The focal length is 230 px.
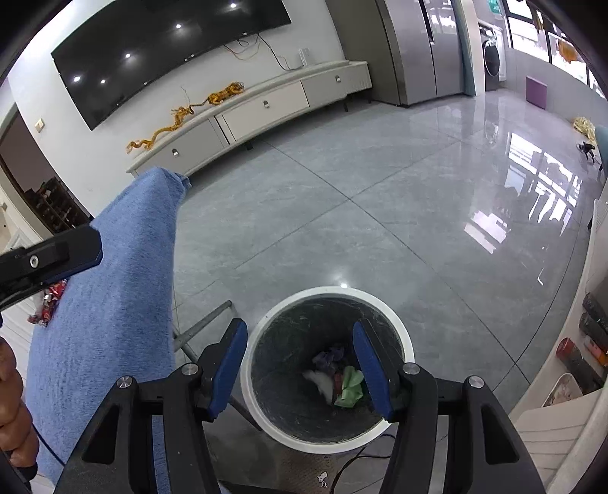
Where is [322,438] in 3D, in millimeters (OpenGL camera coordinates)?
(30, -240, -256)

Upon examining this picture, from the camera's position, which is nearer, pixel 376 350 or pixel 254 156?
pixel 376 350

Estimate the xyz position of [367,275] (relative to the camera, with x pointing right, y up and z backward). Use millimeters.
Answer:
(195, -32, -661)

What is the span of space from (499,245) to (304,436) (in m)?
0.774

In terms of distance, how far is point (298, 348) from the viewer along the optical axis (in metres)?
0.439

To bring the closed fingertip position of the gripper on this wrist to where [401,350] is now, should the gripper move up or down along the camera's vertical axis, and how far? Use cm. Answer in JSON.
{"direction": "down", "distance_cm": 8.0}

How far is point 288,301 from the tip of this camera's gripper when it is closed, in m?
0.246

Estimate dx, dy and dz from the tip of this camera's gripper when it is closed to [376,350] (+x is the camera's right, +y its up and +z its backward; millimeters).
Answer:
(31, 0, 38)

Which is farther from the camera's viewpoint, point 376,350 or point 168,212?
point 168,212

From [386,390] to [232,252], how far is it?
877 mm

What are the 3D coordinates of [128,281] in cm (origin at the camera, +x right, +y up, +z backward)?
(-18.9, -1.8, -20.5)

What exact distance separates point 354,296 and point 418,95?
1.736 meters

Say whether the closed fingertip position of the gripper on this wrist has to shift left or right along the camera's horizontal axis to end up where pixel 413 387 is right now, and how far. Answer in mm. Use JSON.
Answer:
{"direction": "right", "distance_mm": 39}

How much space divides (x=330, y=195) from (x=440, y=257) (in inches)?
19.76

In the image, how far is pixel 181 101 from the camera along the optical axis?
114.3 centimetres

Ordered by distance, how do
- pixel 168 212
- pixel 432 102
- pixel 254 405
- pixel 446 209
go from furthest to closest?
pixel 432 102
pixel 446 209
pixel 168 212
pixel 254 405

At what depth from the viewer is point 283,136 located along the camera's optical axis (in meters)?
1.456

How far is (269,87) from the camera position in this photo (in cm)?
115.0

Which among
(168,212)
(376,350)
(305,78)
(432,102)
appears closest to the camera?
(376,350)

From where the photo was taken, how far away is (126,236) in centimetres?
26.4

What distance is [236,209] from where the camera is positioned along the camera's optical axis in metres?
1.066

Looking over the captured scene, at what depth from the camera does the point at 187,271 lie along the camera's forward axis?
91.9cm

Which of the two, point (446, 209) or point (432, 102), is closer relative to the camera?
point (446, 209)

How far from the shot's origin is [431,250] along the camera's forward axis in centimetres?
63.9

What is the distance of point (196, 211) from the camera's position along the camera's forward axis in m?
1.192

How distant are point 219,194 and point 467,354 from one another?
1.316 metres

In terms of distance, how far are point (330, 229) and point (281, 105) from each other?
1.045 meters
